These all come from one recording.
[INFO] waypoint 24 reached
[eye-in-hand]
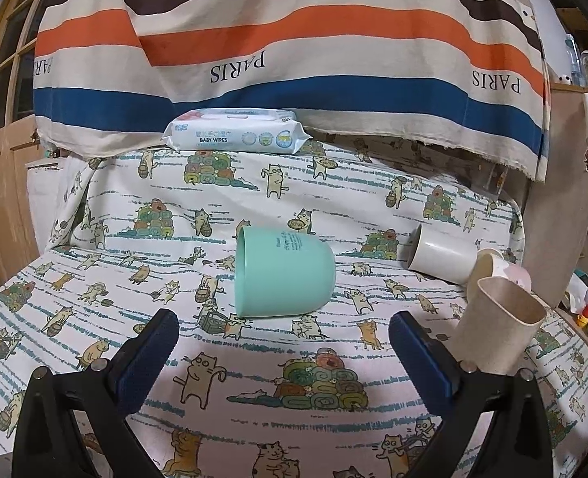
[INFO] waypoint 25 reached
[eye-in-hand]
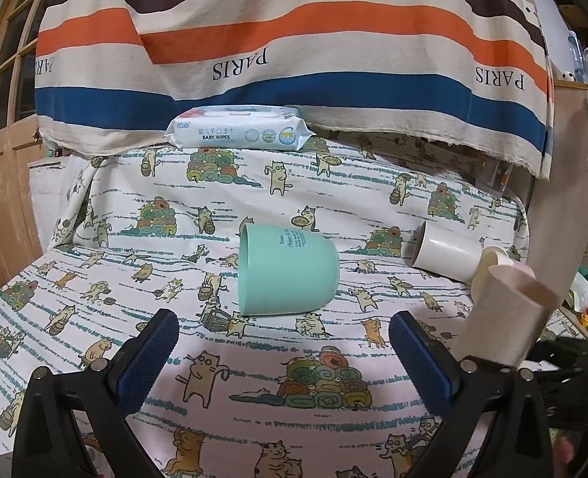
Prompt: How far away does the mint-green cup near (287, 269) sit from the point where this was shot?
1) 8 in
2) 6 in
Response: 1)

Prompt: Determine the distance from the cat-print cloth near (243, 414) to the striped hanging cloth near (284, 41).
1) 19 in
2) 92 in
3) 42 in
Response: 1)

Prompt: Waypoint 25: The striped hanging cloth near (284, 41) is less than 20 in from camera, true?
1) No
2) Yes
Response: 2)

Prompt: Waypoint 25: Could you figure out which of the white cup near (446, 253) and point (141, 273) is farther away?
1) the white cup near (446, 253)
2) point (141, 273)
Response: 1)

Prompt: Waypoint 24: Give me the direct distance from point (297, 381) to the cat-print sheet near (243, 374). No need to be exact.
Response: 2 in.

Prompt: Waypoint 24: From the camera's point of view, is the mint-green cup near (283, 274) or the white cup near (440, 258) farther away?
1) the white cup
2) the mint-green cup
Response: 1)

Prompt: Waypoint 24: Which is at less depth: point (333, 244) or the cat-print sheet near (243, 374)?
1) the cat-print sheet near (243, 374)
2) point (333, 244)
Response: 1)

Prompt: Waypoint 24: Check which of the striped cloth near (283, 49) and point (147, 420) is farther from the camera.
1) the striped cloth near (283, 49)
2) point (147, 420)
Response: 1)

